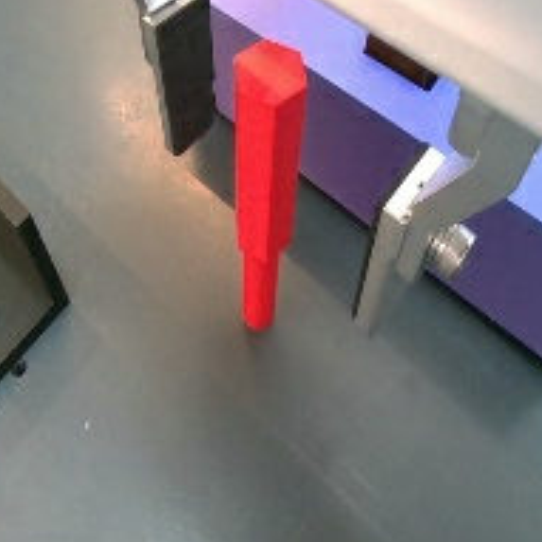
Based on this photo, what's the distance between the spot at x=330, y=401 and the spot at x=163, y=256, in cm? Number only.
9.6
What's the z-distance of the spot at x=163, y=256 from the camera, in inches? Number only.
8.6
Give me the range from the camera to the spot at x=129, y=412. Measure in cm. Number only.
18.2
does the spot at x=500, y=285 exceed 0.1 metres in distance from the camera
Yes.
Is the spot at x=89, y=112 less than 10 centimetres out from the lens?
No.
